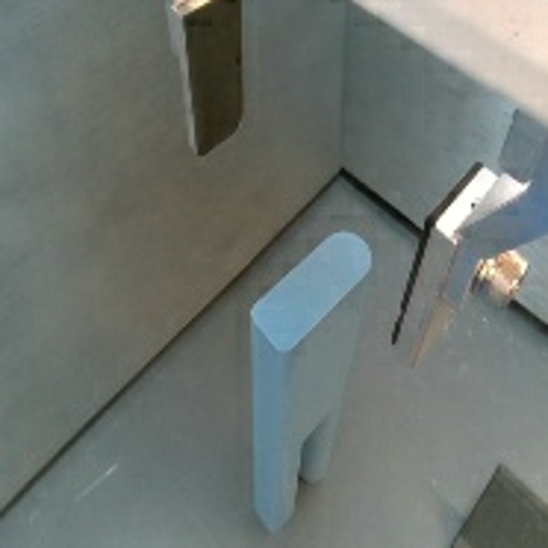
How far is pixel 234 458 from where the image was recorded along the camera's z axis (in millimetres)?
295

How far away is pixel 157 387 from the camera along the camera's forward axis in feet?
1.048

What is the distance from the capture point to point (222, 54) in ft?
0.387

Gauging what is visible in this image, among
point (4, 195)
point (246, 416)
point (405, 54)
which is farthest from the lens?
point (405, 54)

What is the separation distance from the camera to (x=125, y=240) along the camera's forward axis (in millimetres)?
313

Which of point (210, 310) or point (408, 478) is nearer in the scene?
point (408, 478)

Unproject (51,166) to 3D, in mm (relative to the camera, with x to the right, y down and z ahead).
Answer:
(-138, -50, 289)

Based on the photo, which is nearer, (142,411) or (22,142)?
(22,142)

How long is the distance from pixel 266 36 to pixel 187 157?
0.347ft

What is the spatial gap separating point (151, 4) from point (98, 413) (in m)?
0.215

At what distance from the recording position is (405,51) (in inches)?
15.93

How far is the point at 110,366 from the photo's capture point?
0.306 metres

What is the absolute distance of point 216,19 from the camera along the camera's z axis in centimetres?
11.4

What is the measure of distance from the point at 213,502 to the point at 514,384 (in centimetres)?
22.1

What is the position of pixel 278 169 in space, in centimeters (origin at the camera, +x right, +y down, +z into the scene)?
(0.4, -6.4, 38.6)

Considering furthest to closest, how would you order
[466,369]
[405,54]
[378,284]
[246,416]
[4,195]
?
[405,54], [378,284], [466,369], [246,416], [4,195]

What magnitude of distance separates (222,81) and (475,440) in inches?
10.48

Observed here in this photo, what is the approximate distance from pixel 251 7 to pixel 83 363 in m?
0.239

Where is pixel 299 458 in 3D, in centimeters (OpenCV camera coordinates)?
(1.3, 7.0, 23.0)

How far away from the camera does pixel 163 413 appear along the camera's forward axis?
31.0 centimetres

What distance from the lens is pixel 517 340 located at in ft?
1.135

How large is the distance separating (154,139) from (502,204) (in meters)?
0.273

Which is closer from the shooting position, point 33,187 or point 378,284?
point 33,187
